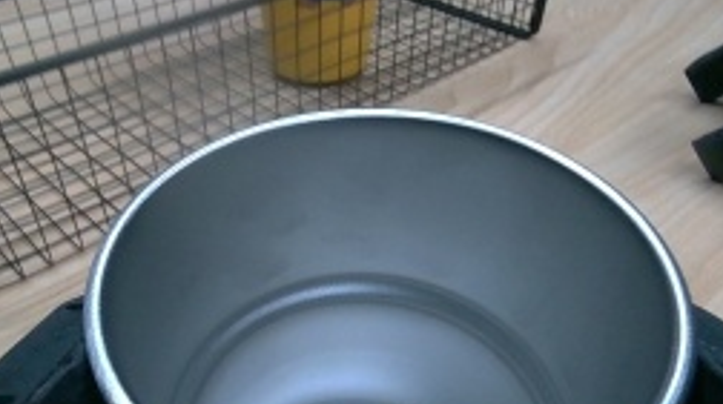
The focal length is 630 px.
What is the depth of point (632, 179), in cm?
28.9
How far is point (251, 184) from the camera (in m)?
0.098
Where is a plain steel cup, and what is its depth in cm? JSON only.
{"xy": [388, 305], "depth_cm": 12.5}
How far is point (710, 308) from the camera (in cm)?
22.9
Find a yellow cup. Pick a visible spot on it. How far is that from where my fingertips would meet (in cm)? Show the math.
Where the fingertips would meet: at (363, 328), depth ≈ 11.4 cm
Yellow cup: at (319, 21), depth ≈ 32.6 cm
Forward = object depth − fingertip depth = 32.6 − 11.4 = 21.2 cm
Right of the fingertips ≈ -0.5 cm
Down from the fingertips ≈ -14.7 cm
Total distance = √(forward² + right² + down²) = √(21.2² + (-0.5)² + (-14.7)²) = 25.8 cm
